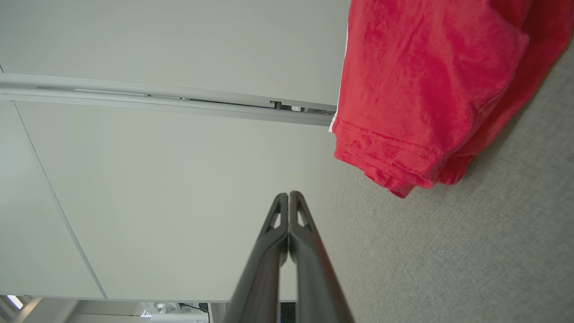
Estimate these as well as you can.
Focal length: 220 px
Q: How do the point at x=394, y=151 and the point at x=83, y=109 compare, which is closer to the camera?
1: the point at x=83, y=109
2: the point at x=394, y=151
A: 2
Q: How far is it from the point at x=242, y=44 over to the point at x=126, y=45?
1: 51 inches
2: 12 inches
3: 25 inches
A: 2
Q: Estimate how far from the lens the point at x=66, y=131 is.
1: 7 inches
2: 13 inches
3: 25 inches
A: 3
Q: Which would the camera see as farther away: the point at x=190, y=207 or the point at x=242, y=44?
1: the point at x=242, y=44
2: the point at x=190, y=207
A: 2
